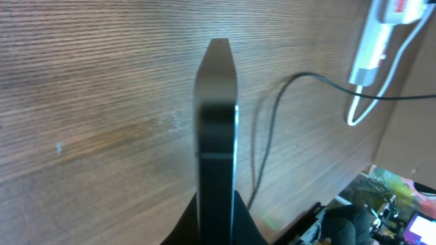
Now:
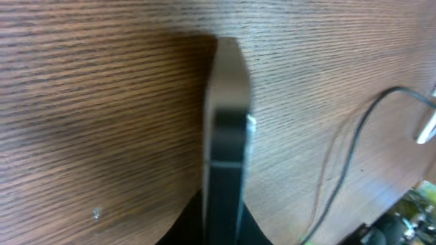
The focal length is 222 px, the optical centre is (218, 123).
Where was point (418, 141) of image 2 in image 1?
[349, 123]
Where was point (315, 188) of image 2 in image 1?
[252, 156]
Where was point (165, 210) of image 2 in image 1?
[114, 154]
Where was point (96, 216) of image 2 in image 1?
[58, 151]
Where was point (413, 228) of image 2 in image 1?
[379, 216]
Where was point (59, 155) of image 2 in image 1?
[30, 98]
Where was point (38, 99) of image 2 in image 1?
[16, 57]
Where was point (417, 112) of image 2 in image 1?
[339, 96]
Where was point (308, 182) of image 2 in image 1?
[244, 149]
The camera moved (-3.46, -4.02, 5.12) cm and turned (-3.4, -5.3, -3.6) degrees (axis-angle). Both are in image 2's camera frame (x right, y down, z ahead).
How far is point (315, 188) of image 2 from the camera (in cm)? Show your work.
Same point in image 1: (252, 156)
Lens distortion: small
Without the rotation = (252, 156) rotated by (3.4, 5.3, 3.6) degrees = (271, 146)
Parallax in x = 271 − 315 = -44 px
Pixels from centre = 271 − 218 = 53 px
Depth = (focal length × move right − pixels from centre × move ahead) ÷ parallax = (222 × (-3.46) − 53 × 5.12) ÷ (-44) = (-768.12 − 271.36) ÷ (-44) = -1039.48 ÷ (-44) = 23.6 cm
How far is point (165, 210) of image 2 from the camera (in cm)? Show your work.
Same point in image 1: (114, 154)
Lens distortion: small
Without the rotation = (114, 154) rotated by (3.4, 5.3, 3.6) degrees = (137, 134)
Parallax in y = 134 − 210 = -76 px
Pixels from centre = 134 − 123 = 11 px
Depth = (focal length × move down − pixels from centre × move ahead) ÷ parallax = (222 × (-4.02) − 11 × 5.12) ÷ (-76) = (-892.44 − 56.32) ÷ (-76) = -948.76 ÷ (-76) = 12.5 cm
